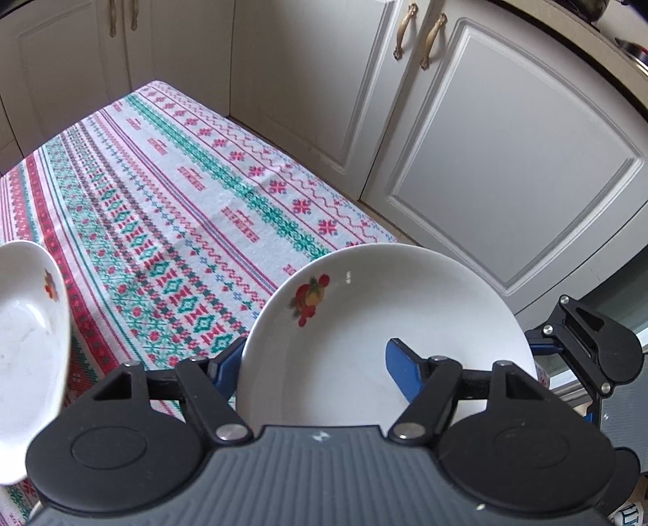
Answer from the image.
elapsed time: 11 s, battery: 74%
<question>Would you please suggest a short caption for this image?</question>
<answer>Robot gripper handling dishware in a kitchen</answer>
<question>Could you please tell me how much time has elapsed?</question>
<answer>11 s</answer>
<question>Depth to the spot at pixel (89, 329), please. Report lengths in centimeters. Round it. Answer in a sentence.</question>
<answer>The spot at pixel (89, 329) lies at roughly 16 cm from the camera.</answer>
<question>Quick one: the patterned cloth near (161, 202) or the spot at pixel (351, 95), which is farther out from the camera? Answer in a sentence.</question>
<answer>Between the spot at pixel (351, 95) and the patterned cloth near (161, 202), the one lying at greater depth is the spot at pixel (351, 95).</answer>
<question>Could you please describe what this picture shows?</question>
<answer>A black and grey robotic gripper is at a white plate with a small fruit design, beside a table covered with a colourful patterned cloth and in front of pale kitchen cabinets.</answer>
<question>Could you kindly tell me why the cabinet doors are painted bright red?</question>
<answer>They aren't red; they're white or pale grey.</answer>
